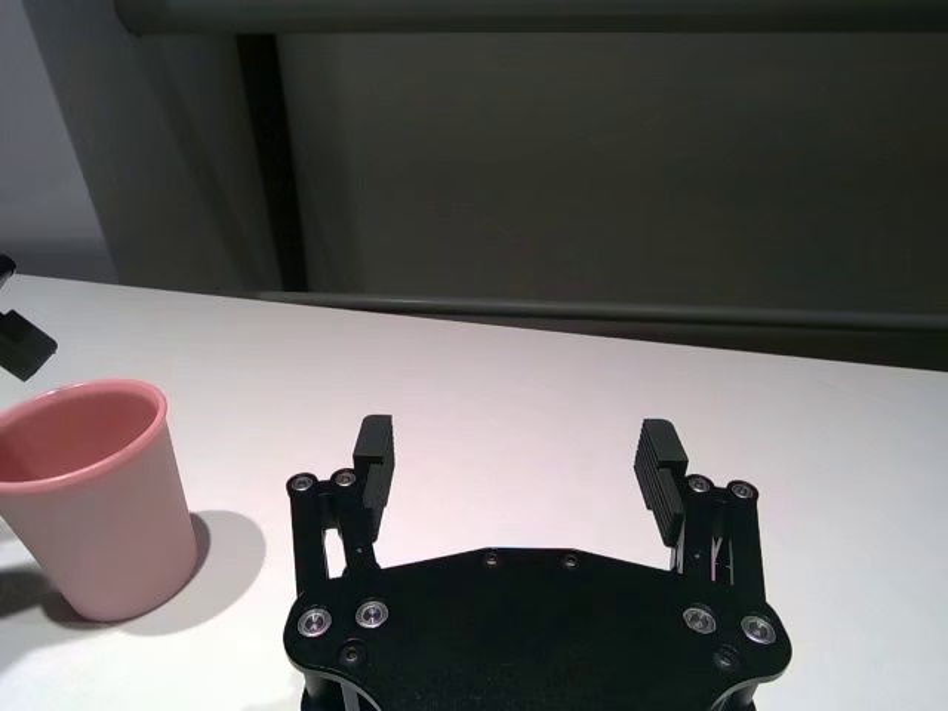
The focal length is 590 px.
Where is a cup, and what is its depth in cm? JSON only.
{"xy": [94, 496], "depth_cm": 20.9}
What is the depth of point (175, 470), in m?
0.249
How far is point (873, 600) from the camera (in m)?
0.249
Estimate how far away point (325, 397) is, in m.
0.387
